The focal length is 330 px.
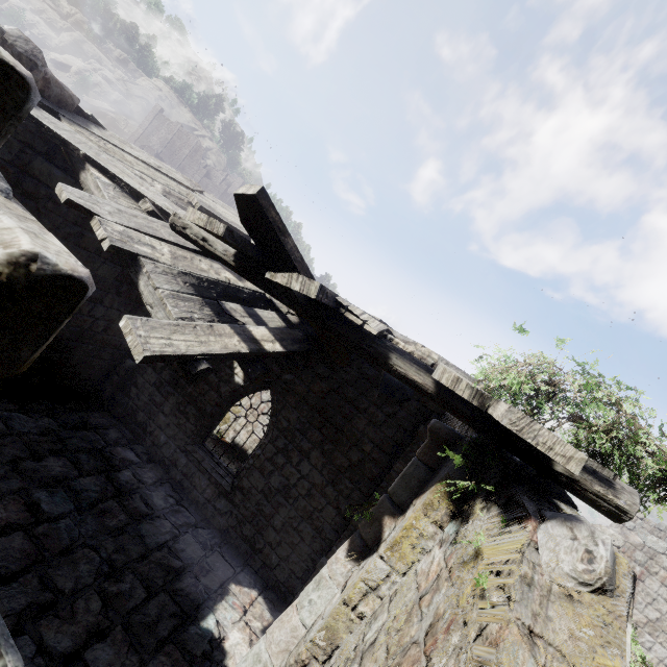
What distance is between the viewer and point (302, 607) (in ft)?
15.0

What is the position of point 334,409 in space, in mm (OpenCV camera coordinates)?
(15, 2174, 9594)

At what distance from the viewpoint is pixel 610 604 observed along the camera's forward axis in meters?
2.16

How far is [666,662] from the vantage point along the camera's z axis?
500 inches

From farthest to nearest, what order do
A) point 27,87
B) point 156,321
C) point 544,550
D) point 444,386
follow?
1. point 156,321
2. point 444,386
3. point 544,550
4. point 27,87

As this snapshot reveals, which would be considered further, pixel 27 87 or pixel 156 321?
pixel 156 321

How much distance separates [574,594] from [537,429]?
41.4 inches

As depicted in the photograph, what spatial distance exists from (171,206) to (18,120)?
5.65 m

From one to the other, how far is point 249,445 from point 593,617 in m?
18.4

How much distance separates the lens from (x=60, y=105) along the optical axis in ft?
19.5

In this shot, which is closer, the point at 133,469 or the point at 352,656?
the point at 352,656

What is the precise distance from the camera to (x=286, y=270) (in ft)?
13.3

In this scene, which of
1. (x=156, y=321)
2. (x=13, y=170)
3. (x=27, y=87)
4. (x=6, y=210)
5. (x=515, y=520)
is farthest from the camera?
(x=13, y=170)

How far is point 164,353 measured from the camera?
145 inches

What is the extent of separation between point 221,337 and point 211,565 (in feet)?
23.4

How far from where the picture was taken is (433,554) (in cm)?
375

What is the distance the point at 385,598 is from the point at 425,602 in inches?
39.4

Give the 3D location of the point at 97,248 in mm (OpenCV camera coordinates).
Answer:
(-5751, -2069, 8125)

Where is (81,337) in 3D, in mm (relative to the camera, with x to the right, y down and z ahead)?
(-7063, 102, 9359)

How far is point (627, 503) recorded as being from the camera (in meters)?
2.90

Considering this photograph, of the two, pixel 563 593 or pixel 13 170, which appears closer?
pixel 563 593

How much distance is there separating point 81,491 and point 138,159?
7640 mm

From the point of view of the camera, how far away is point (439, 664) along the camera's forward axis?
2396 millimetres
